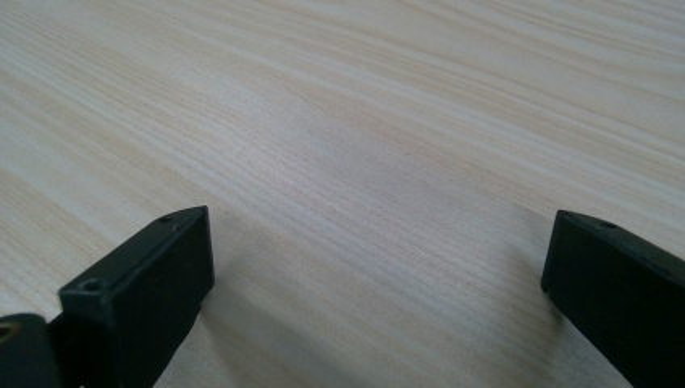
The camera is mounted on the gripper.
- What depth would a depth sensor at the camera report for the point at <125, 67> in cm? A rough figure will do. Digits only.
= 14
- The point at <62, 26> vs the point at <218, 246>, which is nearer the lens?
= point at <218, 246>
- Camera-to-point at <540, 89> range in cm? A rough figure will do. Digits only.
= 13
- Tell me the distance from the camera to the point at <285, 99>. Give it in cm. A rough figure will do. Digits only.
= 13
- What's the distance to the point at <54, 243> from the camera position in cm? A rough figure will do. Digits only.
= 10
